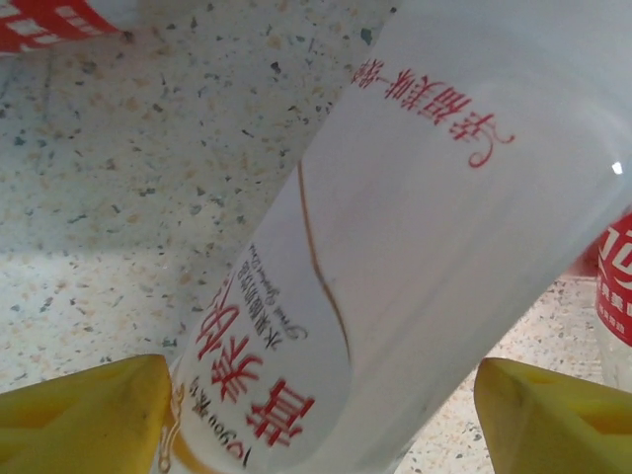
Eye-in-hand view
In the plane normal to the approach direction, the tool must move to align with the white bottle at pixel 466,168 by 24 millimetres to the right and 54 millimetres up.
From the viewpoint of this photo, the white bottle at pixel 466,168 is 63 millimetres away.
